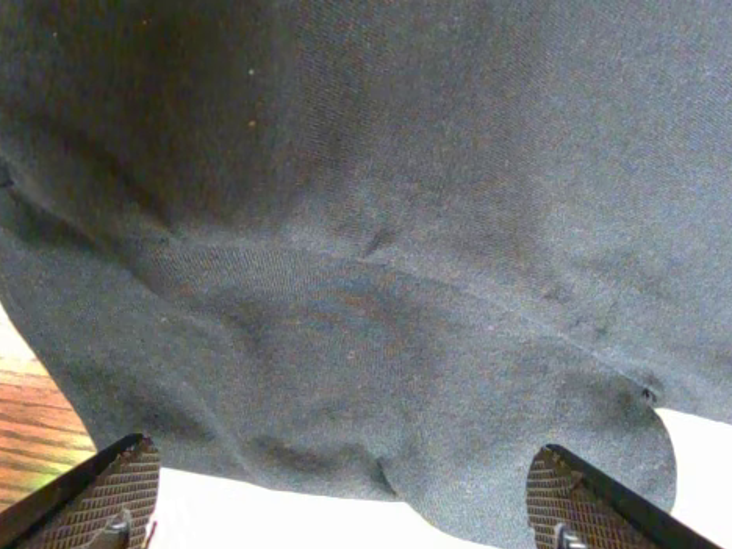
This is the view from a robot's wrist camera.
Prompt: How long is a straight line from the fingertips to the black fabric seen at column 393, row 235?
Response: My estimate: 2.1 in.

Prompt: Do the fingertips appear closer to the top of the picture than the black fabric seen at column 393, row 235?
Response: No.

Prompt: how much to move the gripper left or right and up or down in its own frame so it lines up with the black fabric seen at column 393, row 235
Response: Move 0.5 in right and 1.1 in up.

